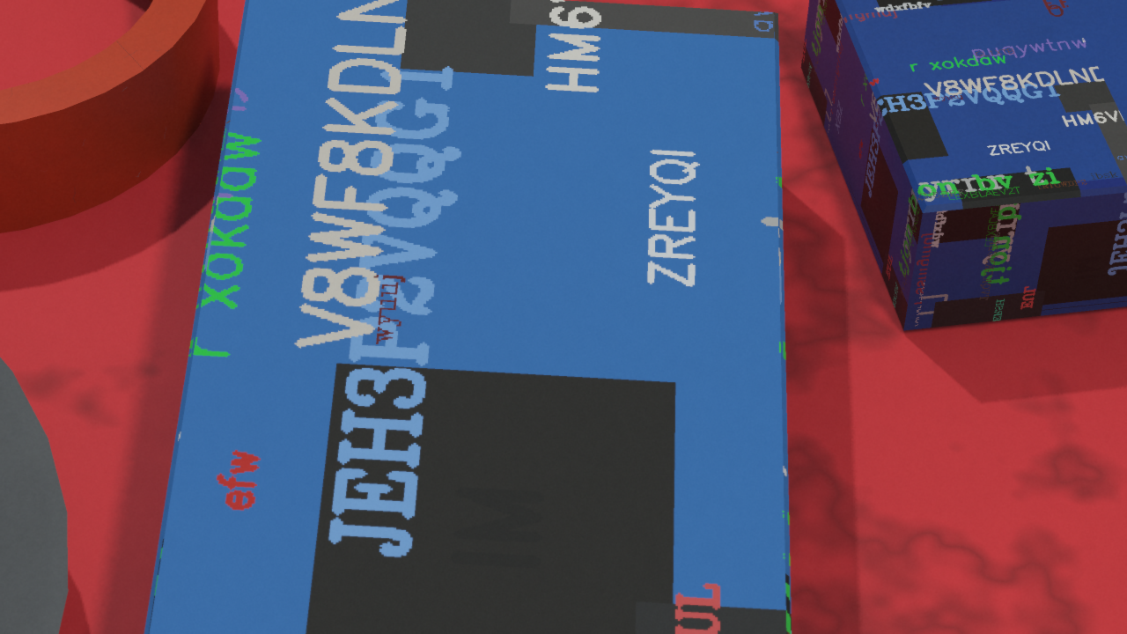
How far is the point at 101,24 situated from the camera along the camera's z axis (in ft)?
2.042

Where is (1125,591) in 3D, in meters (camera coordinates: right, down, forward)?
(0.088, 0.043, 0.534)

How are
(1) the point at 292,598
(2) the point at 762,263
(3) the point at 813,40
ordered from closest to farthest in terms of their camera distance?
1. (1) the point at 292,598
2. (2) the point at 762,263
3. (3) the point at 813,40

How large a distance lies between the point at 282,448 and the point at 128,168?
0.343 feet

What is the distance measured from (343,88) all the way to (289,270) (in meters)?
0.044

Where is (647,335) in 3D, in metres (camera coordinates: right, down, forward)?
(0.013, 0.003, 0.520)

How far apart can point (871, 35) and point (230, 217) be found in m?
0.121

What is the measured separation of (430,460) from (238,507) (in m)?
0.029

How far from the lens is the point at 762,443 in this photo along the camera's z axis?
50.4 cm

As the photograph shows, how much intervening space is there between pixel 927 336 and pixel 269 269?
0.117 m

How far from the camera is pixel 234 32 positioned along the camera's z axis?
623 millimetres

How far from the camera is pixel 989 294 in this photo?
0.571m

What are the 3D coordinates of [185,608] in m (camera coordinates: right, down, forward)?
(-0.053, 0.041, 0.475)

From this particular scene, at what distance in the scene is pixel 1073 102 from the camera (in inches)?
22.66

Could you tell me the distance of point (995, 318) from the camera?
57.5cm

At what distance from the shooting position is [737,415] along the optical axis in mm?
508

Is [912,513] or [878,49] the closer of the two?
[912,513]

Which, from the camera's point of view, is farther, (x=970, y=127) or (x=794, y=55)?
(x=794, y=55)

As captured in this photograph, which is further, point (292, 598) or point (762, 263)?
point (762, 263)

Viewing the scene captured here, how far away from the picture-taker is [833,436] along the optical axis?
555 millimetres

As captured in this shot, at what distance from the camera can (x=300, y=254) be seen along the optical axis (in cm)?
52.9

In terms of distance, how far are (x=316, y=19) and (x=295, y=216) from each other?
49mm

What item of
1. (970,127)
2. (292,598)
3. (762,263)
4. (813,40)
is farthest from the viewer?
(813,40)
